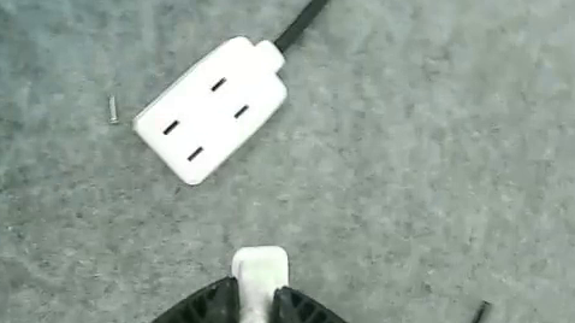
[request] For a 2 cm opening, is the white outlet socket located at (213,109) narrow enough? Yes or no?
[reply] no
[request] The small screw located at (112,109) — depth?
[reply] 19.4 cm
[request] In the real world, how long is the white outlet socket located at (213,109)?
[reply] 5.9 cm
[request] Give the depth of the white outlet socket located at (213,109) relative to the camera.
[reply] 18.6 cm
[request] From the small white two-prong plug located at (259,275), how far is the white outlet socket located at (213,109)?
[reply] 6.8 cm
